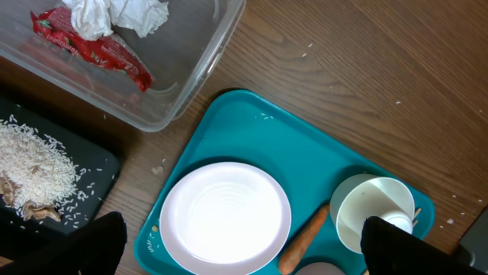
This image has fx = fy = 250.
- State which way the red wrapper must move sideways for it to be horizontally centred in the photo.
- right
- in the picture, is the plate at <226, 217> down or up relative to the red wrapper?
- down
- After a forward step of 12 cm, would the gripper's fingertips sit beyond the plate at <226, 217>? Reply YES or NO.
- NO
